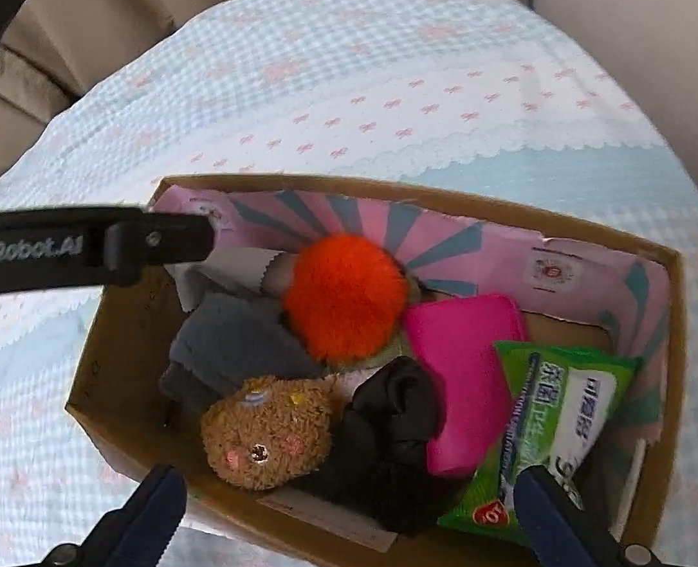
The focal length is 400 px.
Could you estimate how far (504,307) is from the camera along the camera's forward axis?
0.203 meters

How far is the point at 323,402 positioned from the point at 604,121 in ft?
1.116

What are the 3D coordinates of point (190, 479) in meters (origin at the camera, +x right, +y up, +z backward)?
(-0.075, -0.089, -0.157)

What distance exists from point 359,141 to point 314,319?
19.5cm

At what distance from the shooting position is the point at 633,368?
0.142 meters

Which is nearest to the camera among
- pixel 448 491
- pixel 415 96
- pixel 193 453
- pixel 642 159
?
pixel 448 491

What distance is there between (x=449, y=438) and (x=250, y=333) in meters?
0.117

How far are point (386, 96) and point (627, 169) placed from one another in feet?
0.750

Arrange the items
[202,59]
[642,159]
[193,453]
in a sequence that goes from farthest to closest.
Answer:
[202,59] → [642,159] → [193,453]

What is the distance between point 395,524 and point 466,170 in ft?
0.835

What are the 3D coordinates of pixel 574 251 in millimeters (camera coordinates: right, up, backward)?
(103, 19, -162)

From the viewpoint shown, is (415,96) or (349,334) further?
(415,96)

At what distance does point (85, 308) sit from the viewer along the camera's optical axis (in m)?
0.357

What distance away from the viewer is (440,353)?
0.655 ft

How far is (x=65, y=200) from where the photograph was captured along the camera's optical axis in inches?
18.39

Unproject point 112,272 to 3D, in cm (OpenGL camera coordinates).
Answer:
(-9.2, 0.8, -13.5)

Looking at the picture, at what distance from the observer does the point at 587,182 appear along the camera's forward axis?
26.5cm

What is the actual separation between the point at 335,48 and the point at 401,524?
18.61 inches

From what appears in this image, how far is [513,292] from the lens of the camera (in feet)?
0.687

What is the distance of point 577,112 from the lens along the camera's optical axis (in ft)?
0.970

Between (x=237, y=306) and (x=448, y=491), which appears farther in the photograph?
(x=237, y=306)

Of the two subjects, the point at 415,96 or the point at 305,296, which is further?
the point at 415,96

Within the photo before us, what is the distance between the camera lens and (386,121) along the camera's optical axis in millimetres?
342
